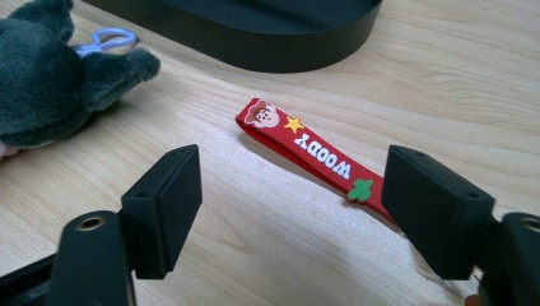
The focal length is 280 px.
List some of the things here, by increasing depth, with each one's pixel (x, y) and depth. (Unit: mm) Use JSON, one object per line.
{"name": "dark green plush toy", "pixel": [49, 92], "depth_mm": 128}
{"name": "red wrist strap", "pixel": [262, 121], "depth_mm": 143}
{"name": "black tray", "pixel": [270, 36], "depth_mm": 158}
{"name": "purple scissors", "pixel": [120, 37], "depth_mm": 199}

